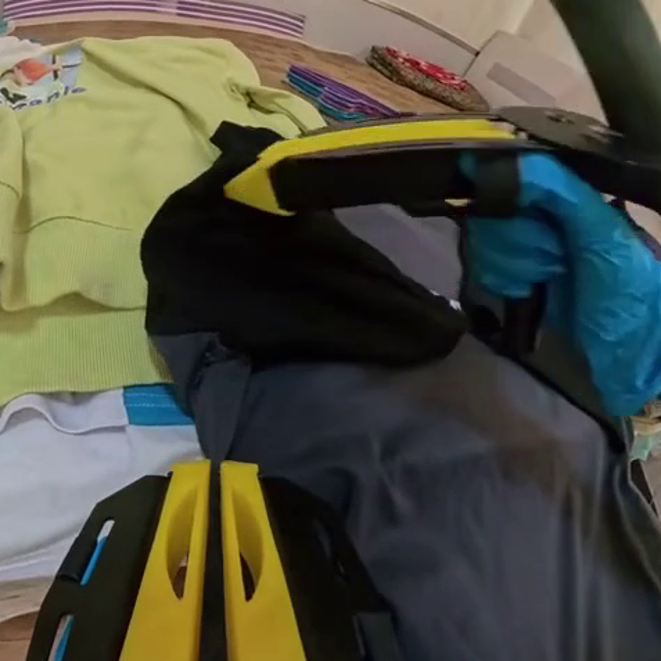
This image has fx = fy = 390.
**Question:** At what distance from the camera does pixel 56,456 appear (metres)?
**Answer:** 0.142

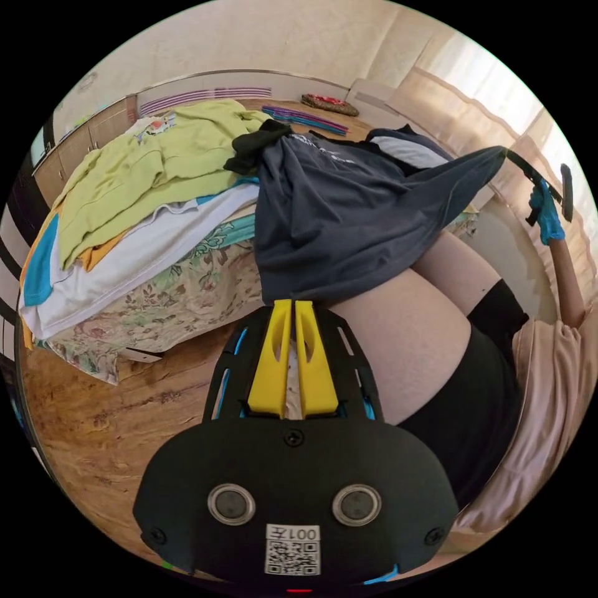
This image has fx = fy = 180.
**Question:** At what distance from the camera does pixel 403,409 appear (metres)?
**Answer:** 0.108

